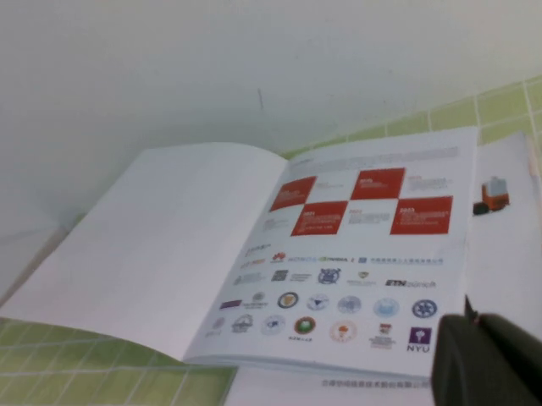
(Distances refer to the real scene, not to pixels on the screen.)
Length of the straight line joining the spot at pixel (461, 186) and the spot at pixel (328, 230)?
Answer: 12.2 cm
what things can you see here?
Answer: an open white printed booklet, more white paper under it, a greenish gridded surface, a pale wall and part of a dark gripper.
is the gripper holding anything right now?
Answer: no, it doesn't look like the gripper is holding anything.
Work out how far the Huawei emblem at (278, 257) is from the spot at (418, 340).
Answer: 16.1 cm
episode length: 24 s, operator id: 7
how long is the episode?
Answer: 24 s
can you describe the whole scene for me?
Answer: an open booklet or folder lies on a greenish surface with light grid lines, next to a pale wall. its left side is blank white, and the right side has red squares and rows of logos printed on it. a dark gripper pokes in at the bottom right.
